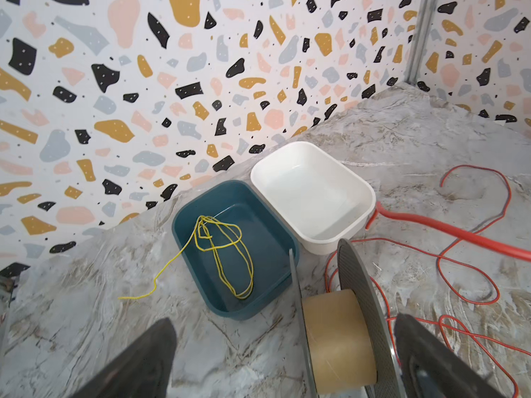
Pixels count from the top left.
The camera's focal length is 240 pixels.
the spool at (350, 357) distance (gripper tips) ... 17.3 cm
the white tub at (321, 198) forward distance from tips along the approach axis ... 40.1 cm
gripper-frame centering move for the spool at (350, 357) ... 6.3 cm to the right, then 14.1 cm down
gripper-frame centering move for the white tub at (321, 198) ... 8.5 cm to the right, then 15.0 cm down
